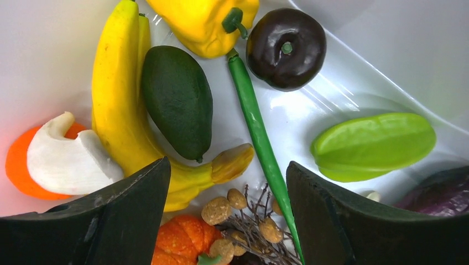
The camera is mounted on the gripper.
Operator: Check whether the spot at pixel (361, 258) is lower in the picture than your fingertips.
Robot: Yes.
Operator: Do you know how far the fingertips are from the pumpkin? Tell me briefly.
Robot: Right now, the pumpkin is 9.5 cm from the gripper tips.
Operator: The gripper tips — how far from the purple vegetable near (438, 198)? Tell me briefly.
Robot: Straight-line range from the fingertips to the purple vegetable near (438, 198): 18.6 cm.
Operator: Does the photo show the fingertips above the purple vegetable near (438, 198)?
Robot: Yes.
